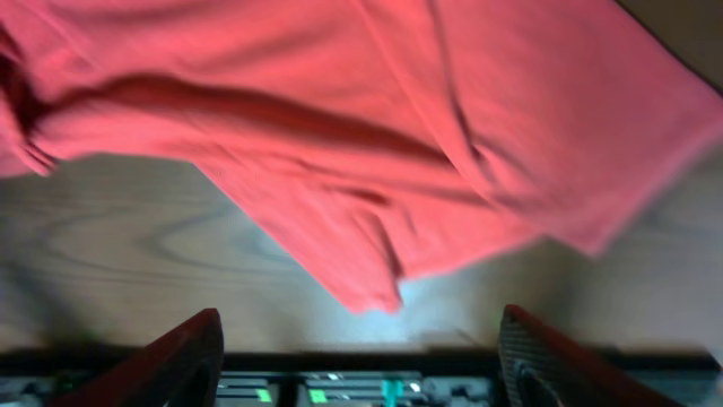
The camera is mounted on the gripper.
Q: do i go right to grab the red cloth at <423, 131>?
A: yes
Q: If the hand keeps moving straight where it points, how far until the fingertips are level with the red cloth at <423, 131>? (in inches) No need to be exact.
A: About 8 inches, forward only.
